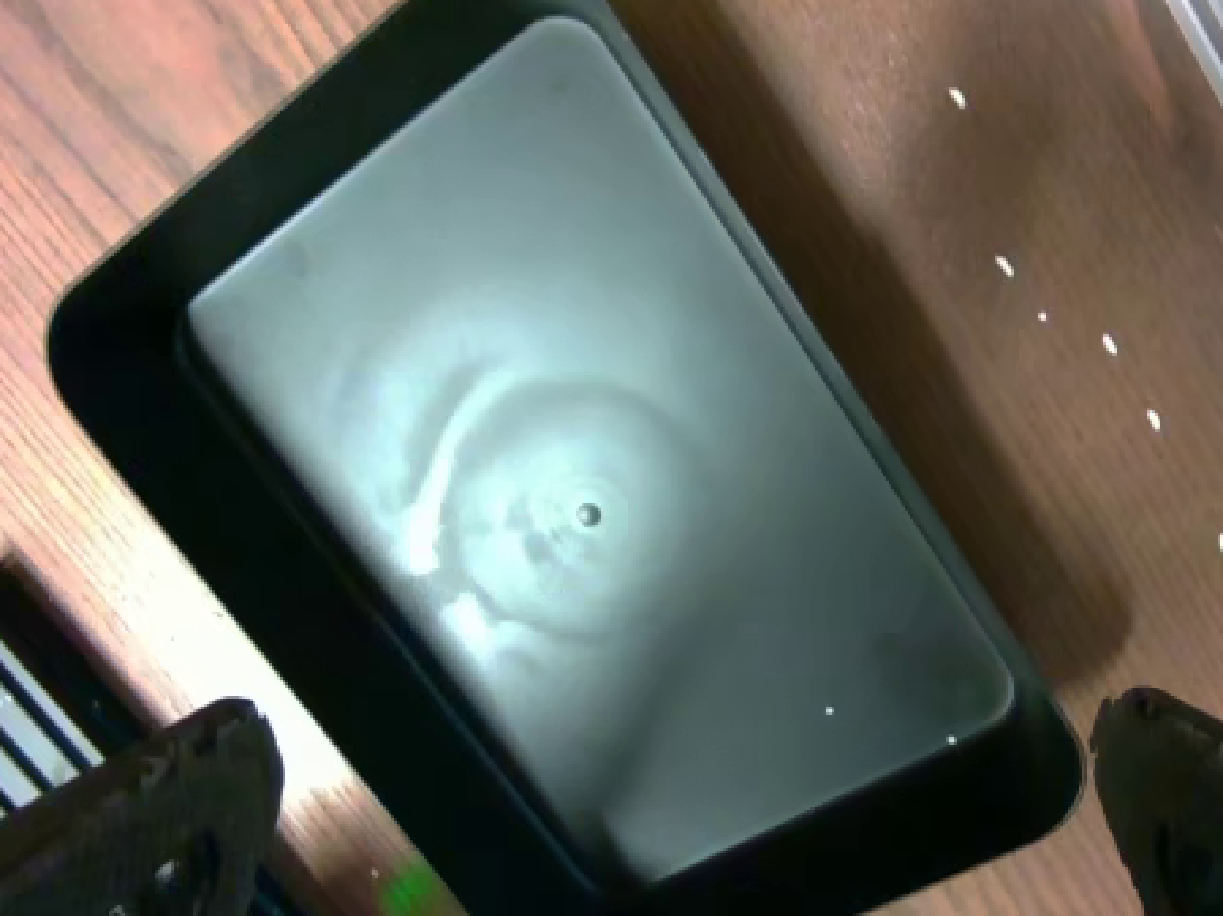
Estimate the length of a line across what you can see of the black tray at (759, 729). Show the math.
Physical size ~ 18.6 cm
Edges: (294, 687), (825, 347)
Size in pixels = sqrt((825 - 294)**2 + (687 - 347)**2) = 631 px
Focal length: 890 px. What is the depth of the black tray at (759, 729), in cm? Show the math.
Depth = focal length * physical size / size in pixels = 890 * 18.6 / 631 = 26.2 cm
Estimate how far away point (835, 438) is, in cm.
25.8
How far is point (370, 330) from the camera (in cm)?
27.0
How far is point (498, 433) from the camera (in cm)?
27.2
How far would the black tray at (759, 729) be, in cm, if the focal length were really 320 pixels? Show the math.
Depth = focal length * physical size / size in pixels = 320 * 18.6 / 631 = 9.4 cm
